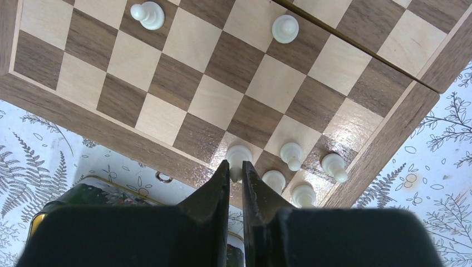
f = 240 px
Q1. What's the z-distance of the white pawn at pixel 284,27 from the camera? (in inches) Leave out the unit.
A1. 6

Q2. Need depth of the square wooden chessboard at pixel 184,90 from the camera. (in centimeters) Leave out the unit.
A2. 17

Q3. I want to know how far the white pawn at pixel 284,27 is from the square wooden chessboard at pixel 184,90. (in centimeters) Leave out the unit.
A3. 8

